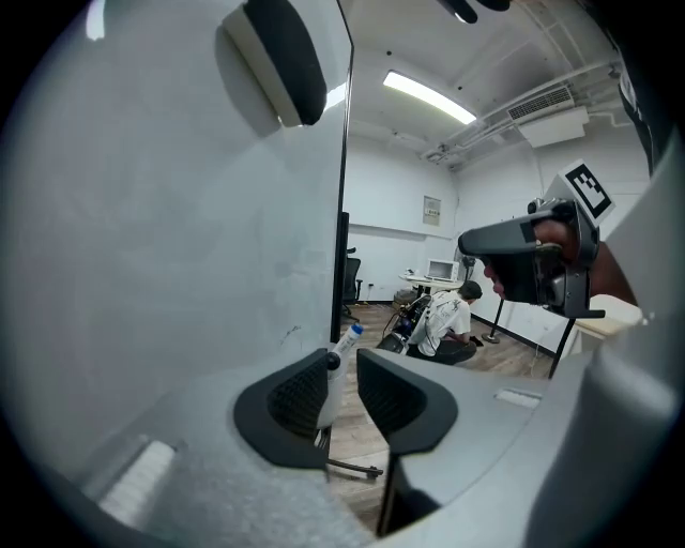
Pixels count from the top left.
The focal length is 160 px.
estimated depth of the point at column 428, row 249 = 3.16 m
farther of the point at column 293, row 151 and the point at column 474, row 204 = the point at column 474, row 204
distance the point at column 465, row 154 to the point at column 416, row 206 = 1.60 m
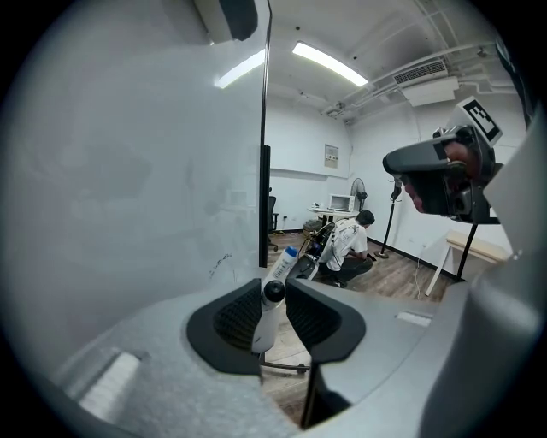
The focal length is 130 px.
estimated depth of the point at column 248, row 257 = 0.23 m
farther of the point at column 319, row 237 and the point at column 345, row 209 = the point at column 345, row 209
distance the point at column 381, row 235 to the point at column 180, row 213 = 3.52 m
